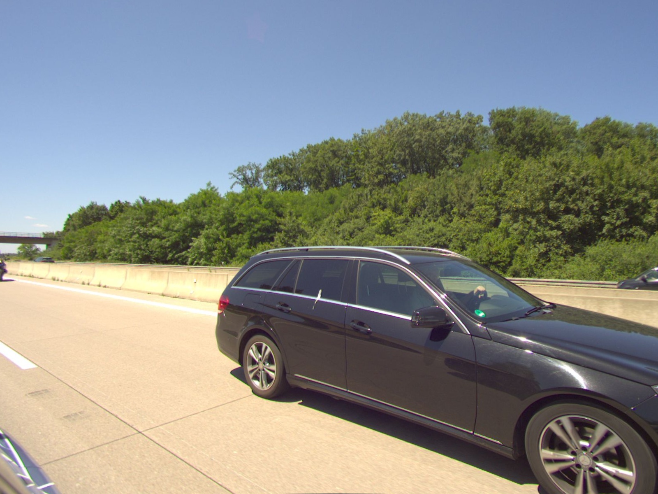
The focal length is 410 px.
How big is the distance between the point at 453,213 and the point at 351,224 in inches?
405

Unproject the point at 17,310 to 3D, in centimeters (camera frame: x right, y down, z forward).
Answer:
(-804, 160, 1077)

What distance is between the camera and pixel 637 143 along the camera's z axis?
38.6 meters

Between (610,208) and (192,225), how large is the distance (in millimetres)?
51291

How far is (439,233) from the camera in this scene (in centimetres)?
3357

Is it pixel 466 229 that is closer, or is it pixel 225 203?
pixel 466 229

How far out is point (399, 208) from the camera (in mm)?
39874

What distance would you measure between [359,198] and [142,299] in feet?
120

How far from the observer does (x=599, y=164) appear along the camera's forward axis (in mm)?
32964

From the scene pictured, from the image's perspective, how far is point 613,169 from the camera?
30280mm

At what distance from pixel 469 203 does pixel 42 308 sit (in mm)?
32142

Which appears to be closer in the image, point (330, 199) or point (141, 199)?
point (330, 199)

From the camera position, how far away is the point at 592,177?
29614mm

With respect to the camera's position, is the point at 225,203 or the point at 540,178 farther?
the point at 225,203

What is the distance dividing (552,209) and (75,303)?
29.6 meters

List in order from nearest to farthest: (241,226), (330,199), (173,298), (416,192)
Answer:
(173,298), (416,192), (330,199), (241,226)

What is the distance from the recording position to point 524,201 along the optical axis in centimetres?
3016

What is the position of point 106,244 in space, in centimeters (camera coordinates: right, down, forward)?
(-4051, -47, 7562)

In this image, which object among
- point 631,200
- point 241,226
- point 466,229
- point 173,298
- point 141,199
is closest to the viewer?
point 173,298

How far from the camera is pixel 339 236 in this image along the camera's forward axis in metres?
42.2

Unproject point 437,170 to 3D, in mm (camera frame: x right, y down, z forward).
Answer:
(18697, -12766, 70300)

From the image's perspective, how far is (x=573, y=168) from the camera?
102 ft

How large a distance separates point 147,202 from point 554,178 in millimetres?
58174
